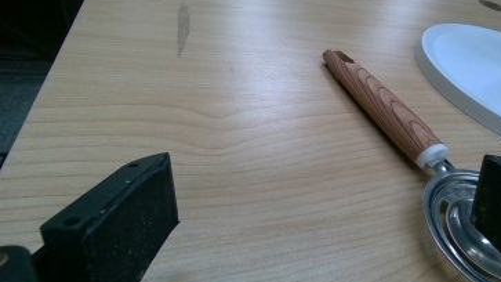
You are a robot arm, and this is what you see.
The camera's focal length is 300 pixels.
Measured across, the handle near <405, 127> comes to 2 centimeters.
